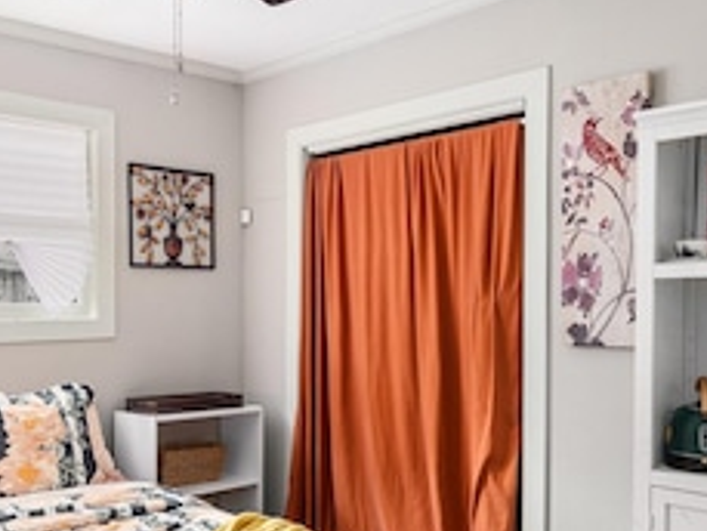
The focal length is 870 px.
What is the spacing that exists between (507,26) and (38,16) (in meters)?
2.02

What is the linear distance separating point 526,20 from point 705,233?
1.13m

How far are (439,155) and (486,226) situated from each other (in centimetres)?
41

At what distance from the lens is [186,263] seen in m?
4.47

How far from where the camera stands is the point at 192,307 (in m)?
4.49

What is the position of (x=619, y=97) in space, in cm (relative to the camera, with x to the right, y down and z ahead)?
(93, -59, 315)

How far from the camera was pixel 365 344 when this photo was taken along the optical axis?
13.4 ft

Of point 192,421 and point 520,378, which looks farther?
point 192,421

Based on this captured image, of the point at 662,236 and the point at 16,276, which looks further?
the point at 16,276

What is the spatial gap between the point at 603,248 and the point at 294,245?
171 centimetres

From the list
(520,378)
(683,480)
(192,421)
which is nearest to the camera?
(683,480)

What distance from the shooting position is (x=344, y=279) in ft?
13.9

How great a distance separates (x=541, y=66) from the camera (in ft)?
11.2

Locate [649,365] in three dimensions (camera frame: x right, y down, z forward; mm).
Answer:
(910, 315, 2741)

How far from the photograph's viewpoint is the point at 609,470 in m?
3.19

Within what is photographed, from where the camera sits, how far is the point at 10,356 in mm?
3790

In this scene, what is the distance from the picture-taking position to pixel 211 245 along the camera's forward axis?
4591 millimetres

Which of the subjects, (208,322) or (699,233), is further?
(208,322)

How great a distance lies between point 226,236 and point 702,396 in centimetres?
266

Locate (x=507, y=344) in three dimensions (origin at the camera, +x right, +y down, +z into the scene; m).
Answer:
(0.62, 0.32, 3.56)

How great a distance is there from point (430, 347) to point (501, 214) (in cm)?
65

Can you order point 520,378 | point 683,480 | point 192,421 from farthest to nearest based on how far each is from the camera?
point 192,421 → point 520,378 → point 683,480

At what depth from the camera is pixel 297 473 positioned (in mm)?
4285
